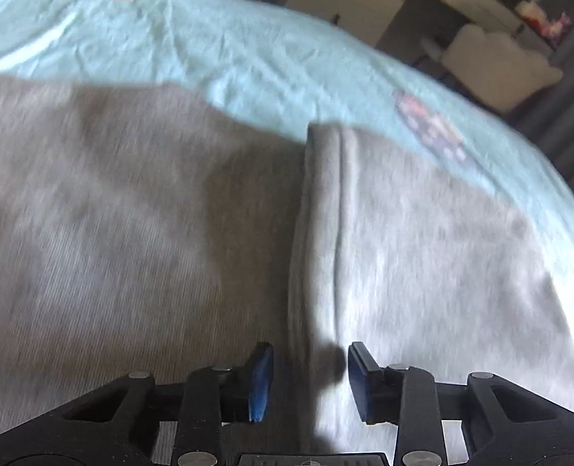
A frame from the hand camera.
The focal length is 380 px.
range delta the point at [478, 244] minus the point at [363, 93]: -0.17 meters.
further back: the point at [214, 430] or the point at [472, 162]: The point at [472, 162].
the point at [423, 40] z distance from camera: 1.33 meters.
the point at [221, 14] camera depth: 0.40 meters.
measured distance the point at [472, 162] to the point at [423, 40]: 1.17 meters.
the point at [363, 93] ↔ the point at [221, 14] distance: 0.20 meters.
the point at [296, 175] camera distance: 0.25 meters.
